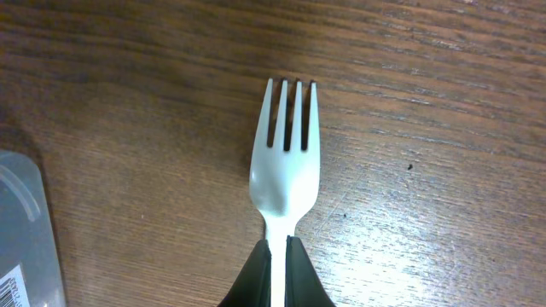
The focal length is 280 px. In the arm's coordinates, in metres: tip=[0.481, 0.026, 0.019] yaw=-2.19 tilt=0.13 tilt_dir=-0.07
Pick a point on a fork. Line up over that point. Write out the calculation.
Fork: pixel (285, 170)
Spot straight below the gripper: (272, 229)
Gap right in the image ~ 0.004 m
Gap up in the image ~ 0.025 m
Image right, in the arm's axes = (cos(yaw), sin(yaw)) = (cos(-2.19), sin(-2.19)) = (-0.580, -0.814)
Image up, in the arm's axes = (-sin(yaw), cos(yaw)) = (0.814, -0.580)
Move = gap right * image right + gap up * image up = 0.004 * (-0.580, -0.814) + 0.025 * (0.814, -0.580) = (0.018, -0.018) m
New position = tip + move = (0.481, 0.026) + (0.018, -0.018) = (0.499, 0.008) m
Distance to move = sqrt(0.018**2 + (-0.018)**2) = 0.025 m
Lined up before the move (within 0.02 m)? 0.025 >= 0.02, so no
